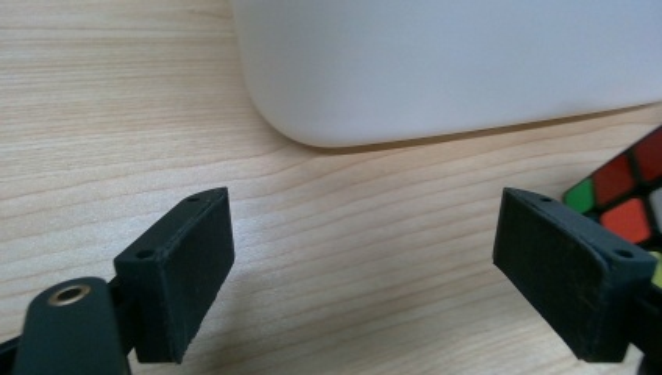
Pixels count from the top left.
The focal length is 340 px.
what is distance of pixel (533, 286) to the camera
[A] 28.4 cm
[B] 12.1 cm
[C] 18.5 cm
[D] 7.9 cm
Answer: [D] 7.9 cm
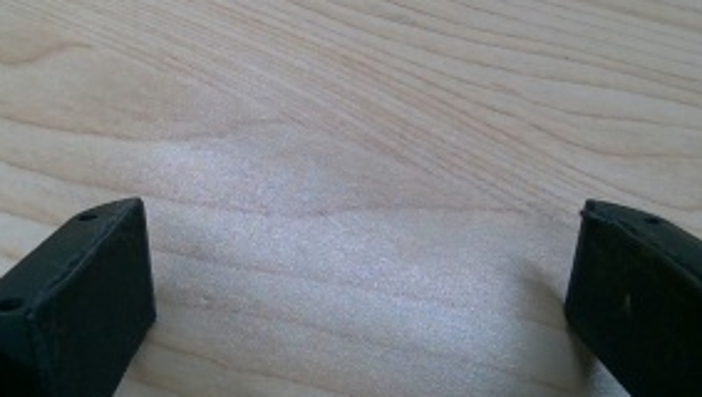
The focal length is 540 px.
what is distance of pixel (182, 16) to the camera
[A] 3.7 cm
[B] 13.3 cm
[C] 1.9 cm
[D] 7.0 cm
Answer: [B] 13.3 cm
